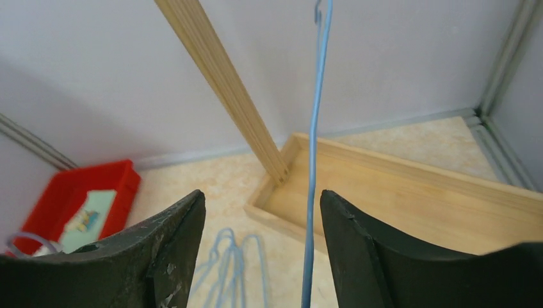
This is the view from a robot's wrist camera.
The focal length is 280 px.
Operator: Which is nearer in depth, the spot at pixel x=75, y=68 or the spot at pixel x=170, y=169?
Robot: the spot at pixel x=75, y=68
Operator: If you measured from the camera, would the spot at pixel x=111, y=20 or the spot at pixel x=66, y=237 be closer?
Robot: the spot at pixel x=111, y=20
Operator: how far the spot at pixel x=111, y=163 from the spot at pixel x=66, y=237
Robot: approximately 22.6 centimeters
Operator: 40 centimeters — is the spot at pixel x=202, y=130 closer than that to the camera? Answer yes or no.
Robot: no
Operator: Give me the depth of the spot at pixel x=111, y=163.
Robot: approximately 79.5 centimeters
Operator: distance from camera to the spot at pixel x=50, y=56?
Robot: approximately 59.8 centimeters
